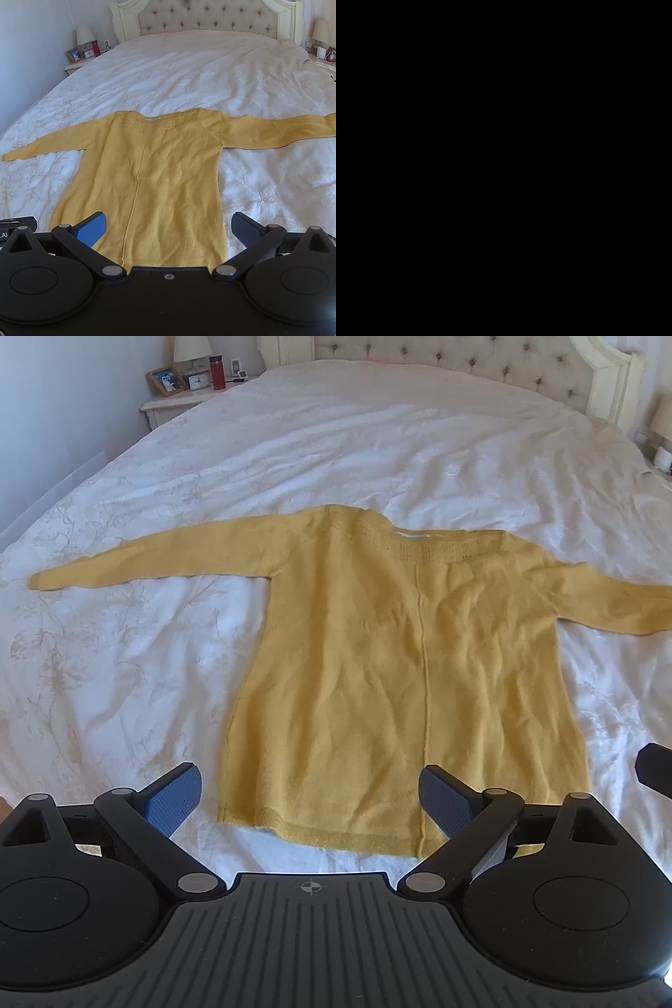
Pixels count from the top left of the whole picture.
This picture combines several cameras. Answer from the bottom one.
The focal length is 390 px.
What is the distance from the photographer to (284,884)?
0.198ft

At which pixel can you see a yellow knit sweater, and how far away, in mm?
(397,657), 435 mm

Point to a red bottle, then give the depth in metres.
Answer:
(218, 372), 1.351 metres

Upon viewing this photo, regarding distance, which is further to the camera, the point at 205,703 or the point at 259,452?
the point at 259,452

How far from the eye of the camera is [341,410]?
920 mm

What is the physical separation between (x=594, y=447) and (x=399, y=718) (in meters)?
1.30

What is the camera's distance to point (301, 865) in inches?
12.16

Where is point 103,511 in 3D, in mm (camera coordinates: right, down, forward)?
(-444, -317, 605)

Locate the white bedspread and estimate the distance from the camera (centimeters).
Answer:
(315, 450), 75.5 centimeters

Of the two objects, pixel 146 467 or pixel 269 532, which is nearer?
pixel 269 532

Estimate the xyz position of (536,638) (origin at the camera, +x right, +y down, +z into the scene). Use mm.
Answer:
(262, -45, 457)

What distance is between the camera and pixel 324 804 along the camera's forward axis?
1.112ft

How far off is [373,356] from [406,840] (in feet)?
6.30

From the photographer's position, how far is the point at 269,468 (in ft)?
2.29

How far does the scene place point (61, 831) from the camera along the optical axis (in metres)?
0.06

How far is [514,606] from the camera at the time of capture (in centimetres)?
48.7

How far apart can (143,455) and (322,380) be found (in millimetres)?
792

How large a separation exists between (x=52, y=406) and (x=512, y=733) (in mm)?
1838

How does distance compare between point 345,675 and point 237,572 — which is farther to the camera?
point 237,572

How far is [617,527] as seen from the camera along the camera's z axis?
646 millimetres
